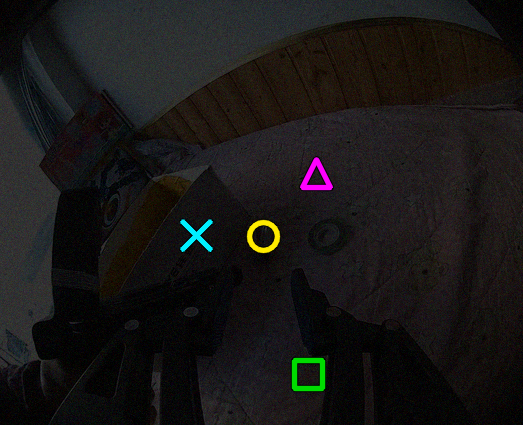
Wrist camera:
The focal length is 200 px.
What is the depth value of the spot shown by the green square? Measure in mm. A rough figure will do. roughly 160 millimeters
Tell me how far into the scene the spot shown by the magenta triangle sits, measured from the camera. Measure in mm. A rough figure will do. roughly 343 millimeters
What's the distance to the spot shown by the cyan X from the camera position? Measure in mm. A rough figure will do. roughly 263 millimeters
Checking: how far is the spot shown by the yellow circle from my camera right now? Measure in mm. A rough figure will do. roughly 288 millimeters
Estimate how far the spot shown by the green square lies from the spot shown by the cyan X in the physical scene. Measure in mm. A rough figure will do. roughly 222 millimeters
